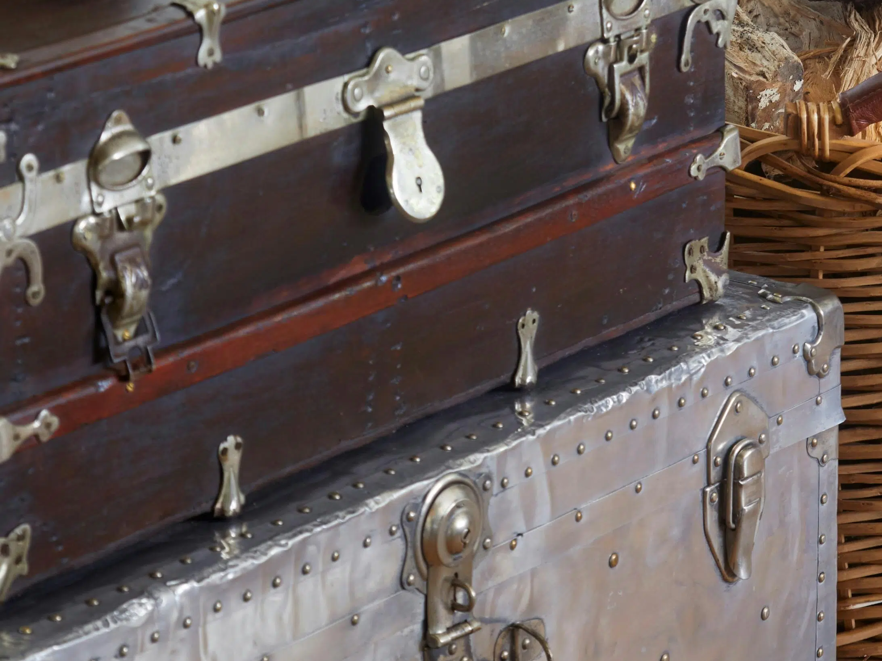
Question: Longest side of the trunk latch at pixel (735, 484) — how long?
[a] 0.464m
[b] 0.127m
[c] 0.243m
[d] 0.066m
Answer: [b] 0.127m

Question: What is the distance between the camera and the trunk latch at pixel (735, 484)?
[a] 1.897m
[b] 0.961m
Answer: [a] 1.897m

